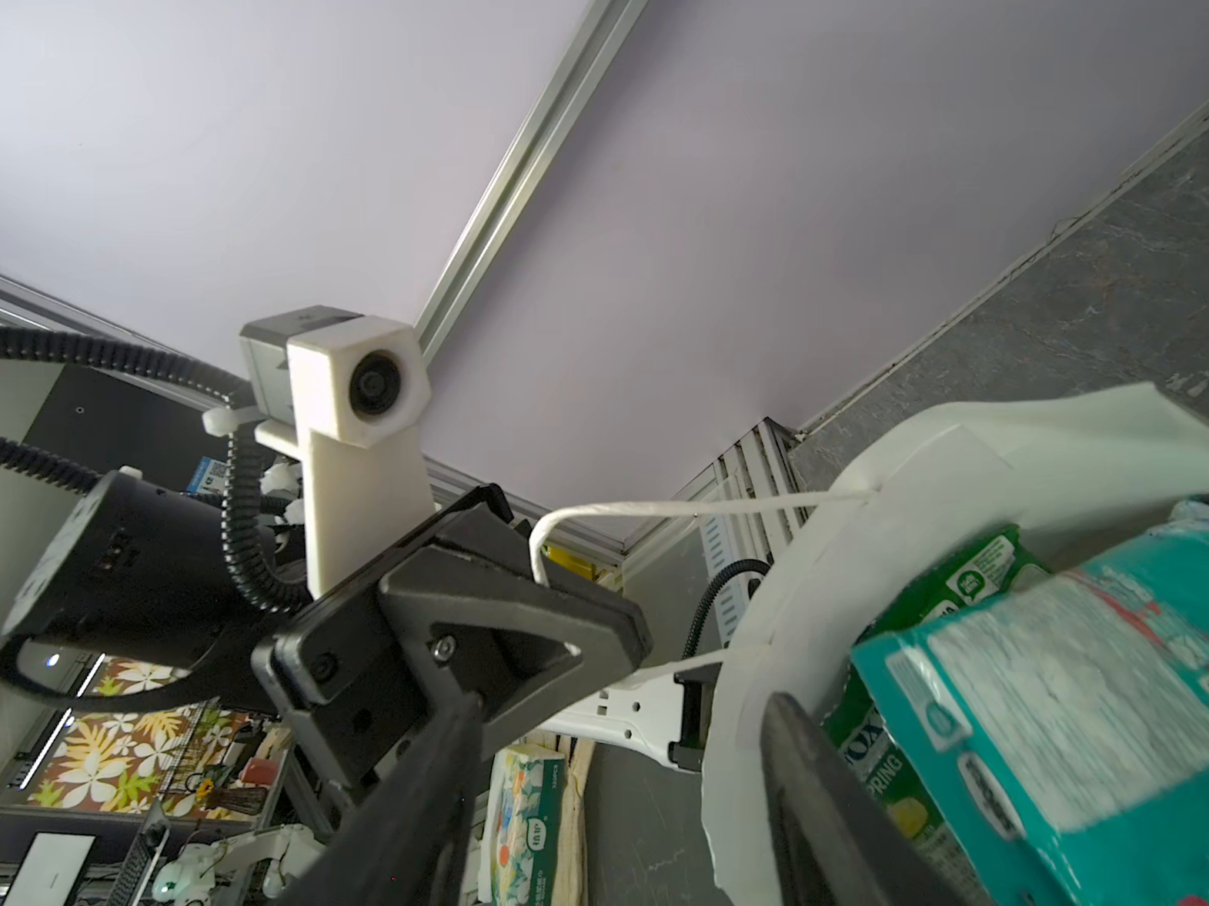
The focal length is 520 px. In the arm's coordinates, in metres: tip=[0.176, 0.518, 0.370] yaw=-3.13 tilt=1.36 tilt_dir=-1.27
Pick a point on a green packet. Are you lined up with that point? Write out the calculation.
Green packet: pixel (993, 567)
Where the gripper would land if lowered straight down: (954, 811)
Offset right in the picture ≈ 0.034 m
Offset up in the picture ≈ 0.065 m
Picture right, in the arm's axes = (cos(yaw), sin(yaw)) = (cos(-3.13), sin(-3.13)) = (-1.000, -0.012)
Picture up, in the arm's axes = (-sin(yaw), cos(yaw)) = (0.012, -1.000)
Move = offset right × picture right + offset up × picture up = 0.034 × (-1.000, -0.012) + 0.065 × (0.012, -1.000) = (-0.033, -0.065) m
New position = tip + move = (0.176, 0.518) + (-0.033, -0.065) = (0.143, 0.453) m
Distance to move = √((-0.033)² + (-0.065)²) = 0.073 m
Lined up (within 0.02 m)? 0.073 ≥ 0.02, so no
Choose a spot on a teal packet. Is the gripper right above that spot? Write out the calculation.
Teal packet: pixel (1116, 715)
Where the gripper would land if lowered straight down: (954, 811)
Offset right in the picture ≈ 0.044 m
Offset up in the picture ≈ 0.017 m
Picture right, in the arm's axes = (cos(yaw), sin(yaw)) = (cos(-3.13), sin(-3.13)) = (-1.000, -0.012)
Picture up, in the arm's axes = (-sin(yaw), cos(yaw)) = (0.012, -1.000)
Move = offset right × picture right + offset up × picture up = 0.044 × (-1.000, -0.012) + 0.017 × (0.012, -1.000) = (-0.044, -0.018) m
New position = tip + move = (0.176, 0.518) + (-0.044, -0.018) = (0.132, 0.500) m
Distance to move = √((-0.044)² + (-0.018)²) = 0.048 m
Lined up (within 0.02 m)? 0.048 ≥ 0.02, so no
